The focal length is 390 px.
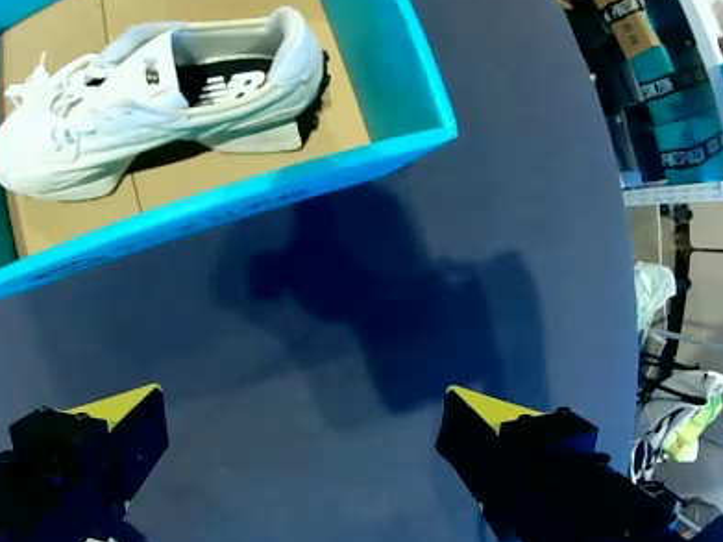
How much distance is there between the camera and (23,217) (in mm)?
261

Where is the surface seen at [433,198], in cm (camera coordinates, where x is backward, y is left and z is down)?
(-35.1, -6.7, -6.5)

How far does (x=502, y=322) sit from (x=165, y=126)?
0.347 meters

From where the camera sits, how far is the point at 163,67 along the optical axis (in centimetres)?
18.3

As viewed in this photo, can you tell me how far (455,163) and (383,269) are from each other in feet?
0.400

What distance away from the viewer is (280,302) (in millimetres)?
329

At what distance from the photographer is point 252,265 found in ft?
1.052

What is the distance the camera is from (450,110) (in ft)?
0.661

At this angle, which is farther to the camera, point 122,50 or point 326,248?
point 326,248

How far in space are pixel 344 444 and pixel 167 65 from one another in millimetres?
352

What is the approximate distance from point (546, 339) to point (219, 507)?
1.293 ft

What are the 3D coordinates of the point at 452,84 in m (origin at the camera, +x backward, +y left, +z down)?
(-0.347, -0.095, -0.181)

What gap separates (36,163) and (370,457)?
39.9cm

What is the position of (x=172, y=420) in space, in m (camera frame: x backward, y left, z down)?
(-0.317, 0.173, 0.145)

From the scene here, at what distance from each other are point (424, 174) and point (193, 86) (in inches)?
8.41

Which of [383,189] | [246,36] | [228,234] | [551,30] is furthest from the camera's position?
[551,30]

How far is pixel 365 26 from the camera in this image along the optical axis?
0.244 m

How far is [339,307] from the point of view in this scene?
13.43 inches

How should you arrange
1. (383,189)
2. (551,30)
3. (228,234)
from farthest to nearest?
(551,30) > (383,189) > (228,234)

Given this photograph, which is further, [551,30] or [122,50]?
[551,30]

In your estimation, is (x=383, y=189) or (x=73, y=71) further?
(x=383, y=189)

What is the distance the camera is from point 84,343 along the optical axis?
29.1cm

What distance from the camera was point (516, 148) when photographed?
36.8 centimetres
